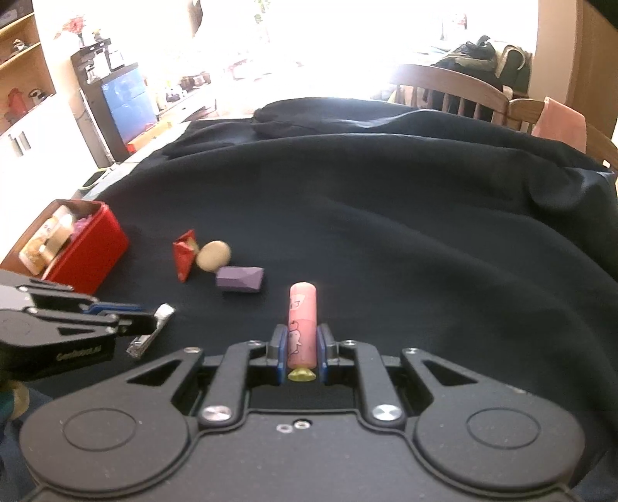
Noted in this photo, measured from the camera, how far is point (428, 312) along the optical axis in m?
0.202

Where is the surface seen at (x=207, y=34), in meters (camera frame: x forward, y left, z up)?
(2.375, 1.110, 2.623)

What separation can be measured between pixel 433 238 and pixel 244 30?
418.0 centimetres

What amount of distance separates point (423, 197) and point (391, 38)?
4370 millimetres

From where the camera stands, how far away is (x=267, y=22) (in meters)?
3.053

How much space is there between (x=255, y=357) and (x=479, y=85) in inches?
35.96

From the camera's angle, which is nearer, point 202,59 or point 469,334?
point 469,334

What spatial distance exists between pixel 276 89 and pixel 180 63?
4.199ft

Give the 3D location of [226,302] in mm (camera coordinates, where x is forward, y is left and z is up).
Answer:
(238, 67, -33)

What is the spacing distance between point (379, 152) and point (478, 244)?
0.141 m

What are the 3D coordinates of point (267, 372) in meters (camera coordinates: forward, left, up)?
(0.092, 0.013, -0.037)

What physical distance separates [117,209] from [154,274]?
173 mm

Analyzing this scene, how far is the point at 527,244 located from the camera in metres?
0.216

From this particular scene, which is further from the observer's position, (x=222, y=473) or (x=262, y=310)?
(x=262, y=310)

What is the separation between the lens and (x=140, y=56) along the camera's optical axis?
183.5cm

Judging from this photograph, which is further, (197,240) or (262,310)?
(197,240)

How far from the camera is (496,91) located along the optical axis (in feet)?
1.881

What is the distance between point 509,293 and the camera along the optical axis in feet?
0.613

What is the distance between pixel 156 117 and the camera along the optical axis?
199.8 centimetres

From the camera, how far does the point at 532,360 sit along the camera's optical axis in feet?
0.505

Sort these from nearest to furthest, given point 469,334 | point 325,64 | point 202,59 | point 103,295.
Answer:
point 469,334 → point 103,295 → point 202,59 → point 325,64

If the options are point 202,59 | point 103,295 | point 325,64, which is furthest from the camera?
point 325,64

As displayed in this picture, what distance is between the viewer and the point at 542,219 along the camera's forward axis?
0.770 ft
